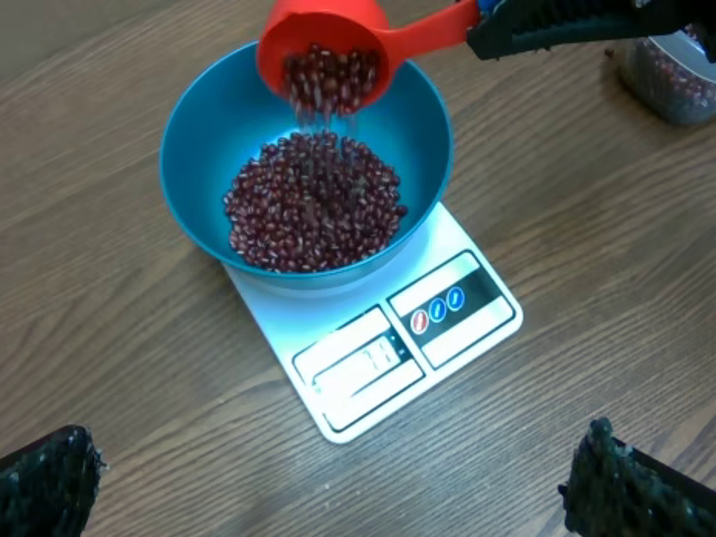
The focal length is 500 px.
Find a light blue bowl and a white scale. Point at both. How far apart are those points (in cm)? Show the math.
Light blue bowl: at (193, 130), depth ≈ 31.3 cm
White scale: at (386, 347), depth ≈ 32.3 cm
Difference in the image plane ≈ 18.3 cm
Depth difference = 32.3 - 31.3 = 1.0 cm
Distance = √(difference in the image plane² + depth difference²) = √(18.3² + 1.0²) = 18.3 cm
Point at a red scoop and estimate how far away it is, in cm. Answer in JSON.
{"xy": [326, 54], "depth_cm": 23.6}
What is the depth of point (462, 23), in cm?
21.4
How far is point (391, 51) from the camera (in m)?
0.23
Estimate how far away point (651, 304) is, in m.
0.34
